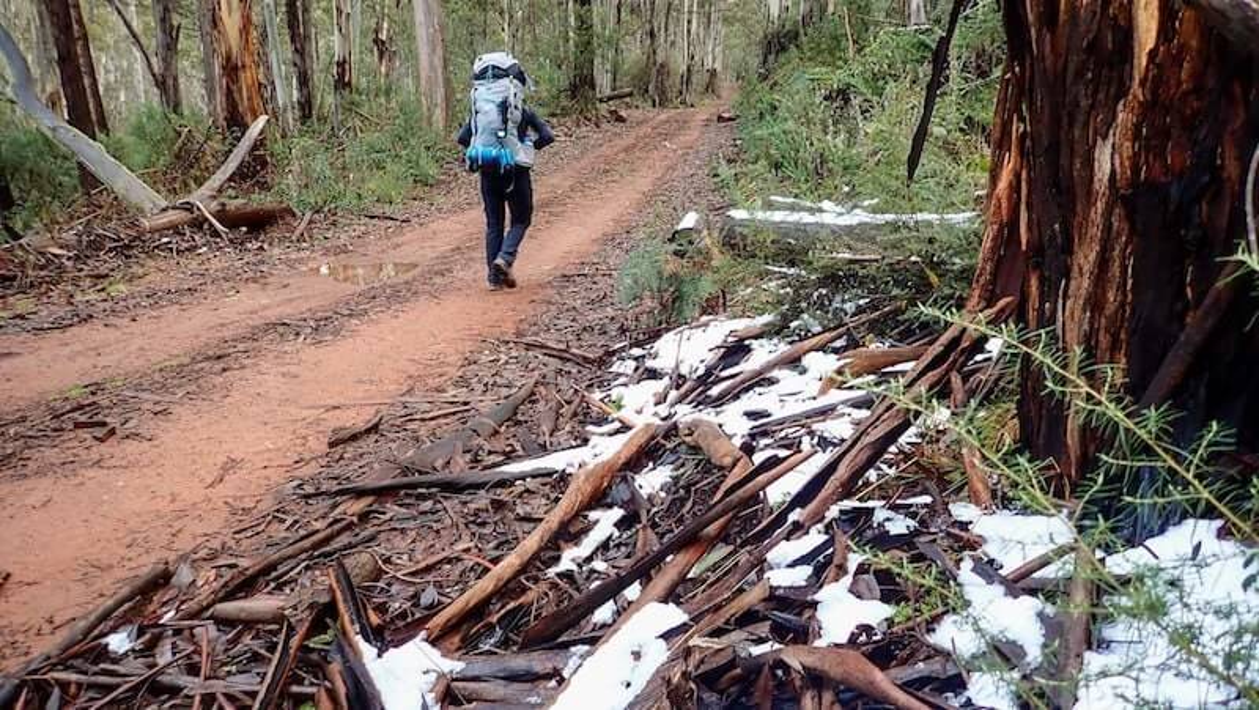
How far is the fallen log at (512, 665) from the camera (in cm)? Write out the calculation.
Endpoints: (457, 671), (567, 664)
Real span ≈ 31.6 cm
Span in the image = √((567 - 457)² + (671 - 664)²) = 110 px
Focal length ≈ 800 px
Depth = focal length × real span / span in the image = 800 × 31.6 / 110 = 229.8 cm
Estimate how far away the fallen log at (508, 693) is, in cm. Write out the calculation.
Endpoints: (449, 691), (553, 694)
Real span ≈ 29.0 cm
Span in the image = √((553 - 449)² + (694 - 691)²) = 104 px
Depth = focal length × real span / span in the image = 800 × 29.0 / 104 = 223.1 cm
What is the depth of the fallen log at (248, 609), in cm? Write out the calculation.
Endpoints: (206, 611), (290, 611)
Real span ≈ 30.5 cm
Span in the image = 290 - 206 = 84 px
Depth = focal length × real span / span in the image = 800 × 30.5 / 84 = 290.5 cm
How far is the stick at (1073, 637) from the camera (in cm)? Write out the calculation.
Endpoints: (1086, 547), (1065, 709)
Real span ≈ 31.6 cm
Span in the image = √((1086 - 1065)² + (709 - 547)²) = 163 px
Depth = focal length × real span / span in the image = 800 × 31.6 / 163 = 155.1 cm
